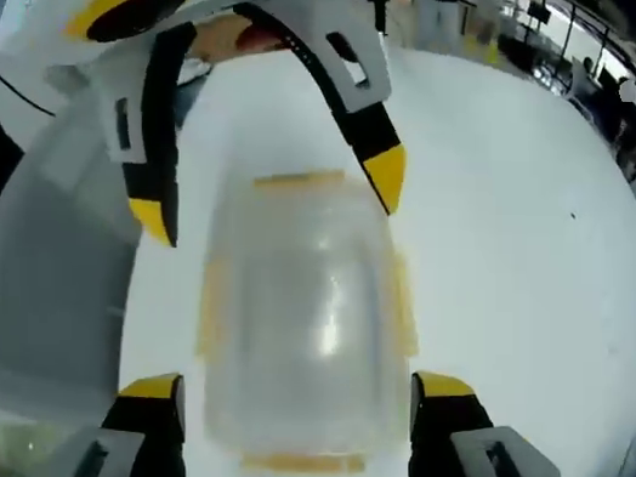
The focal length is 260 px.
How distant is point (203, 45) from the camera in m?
0.726

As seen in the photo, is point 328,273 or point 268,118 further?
point 268,118

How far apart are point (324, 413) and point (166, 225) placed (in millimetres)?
172

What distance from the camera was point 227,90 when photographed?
0.389 m

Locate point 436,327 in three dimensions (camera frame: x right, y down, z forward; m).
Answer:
(0.101, 0.072, 0.190)

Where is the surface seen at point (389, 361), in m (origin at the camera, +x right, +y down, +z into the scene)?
(0.057, 0.095, 0.180)

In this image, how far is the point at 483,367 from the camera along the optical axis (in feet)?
0.557

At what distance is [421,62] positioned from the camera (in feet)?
1.456

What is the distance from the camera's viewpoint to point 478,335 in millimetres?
183

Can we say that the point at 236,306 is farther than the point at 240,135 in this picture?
No

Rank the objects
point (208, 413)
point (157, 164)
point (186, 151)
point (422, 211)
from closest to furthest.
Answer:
point (157, 164)
point (208, 413)
point (422, 211)
point (186, 151)

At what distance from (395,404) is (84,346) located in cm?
29.7

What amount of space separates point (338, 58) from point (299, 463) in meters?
0.249

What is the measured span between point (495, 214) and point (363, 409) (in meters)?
0.244

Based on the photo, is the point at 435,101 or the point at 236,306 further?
the point at 435,101

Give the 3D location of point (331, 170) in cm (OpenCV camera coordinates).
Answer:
(1.6, -7.4, 27.3)

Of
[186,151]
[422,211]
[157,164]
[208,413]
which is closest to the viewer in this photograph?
[157,164]

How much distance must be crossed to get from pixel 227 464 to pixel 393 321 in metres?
0.185

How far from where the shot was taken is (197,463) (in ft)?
0.448

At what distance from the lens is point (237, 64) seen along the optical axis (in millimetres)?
453

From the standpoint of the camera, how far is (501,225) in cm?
23.6

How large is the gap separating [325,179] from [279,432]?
24.2 centimetres

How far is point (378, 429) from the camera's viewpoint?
154 millimetres
